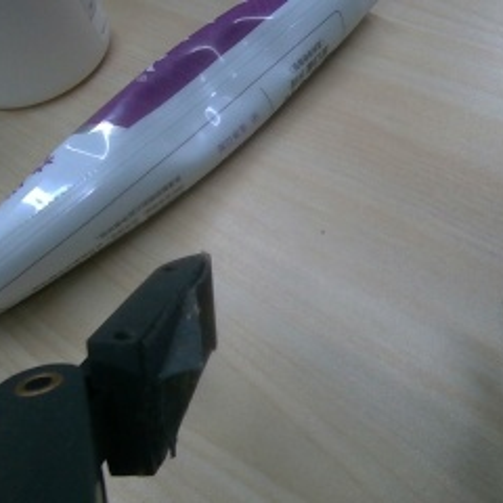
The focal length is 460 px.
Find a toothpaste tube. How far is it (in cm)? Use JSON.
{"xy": [198, 101], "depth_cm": 14.6}
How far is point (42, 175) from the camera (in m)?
0.124
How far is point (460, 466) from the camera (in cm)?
10.9
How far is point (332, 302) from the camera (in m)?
0.133
